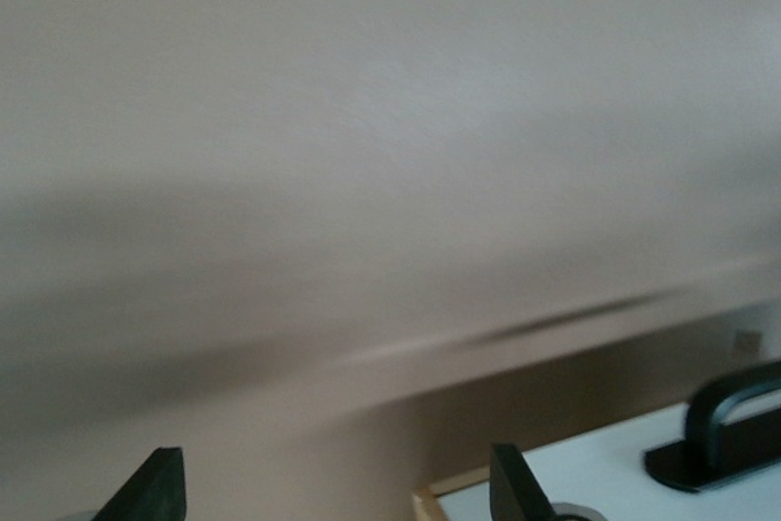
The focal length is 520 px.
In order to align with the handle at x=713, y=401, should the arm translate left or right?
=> Horizontally, the handle at x=713, y=401 is offset from the gripper to the right.
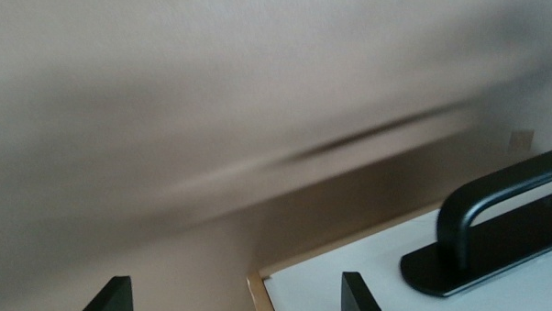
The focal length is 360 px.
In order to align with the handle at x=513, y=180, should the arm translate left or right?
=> Horizontally, the handle at x=513, y=180 is offset from the gripper to the right.
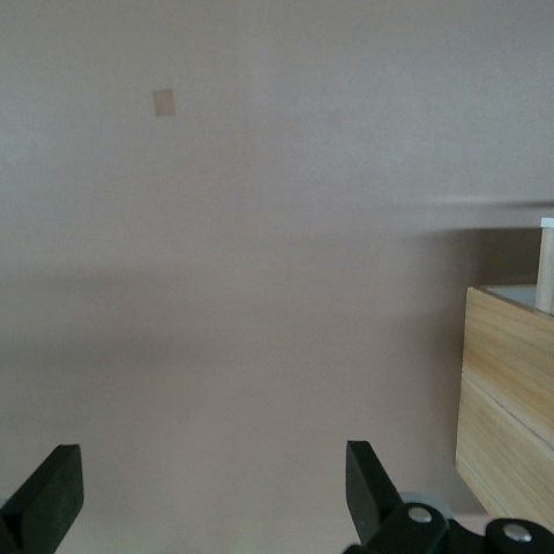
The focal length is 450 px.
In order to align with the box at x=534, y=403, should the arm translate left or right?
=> Horizontally, the box at x=534, y=403 is offset from the gripper to the right.
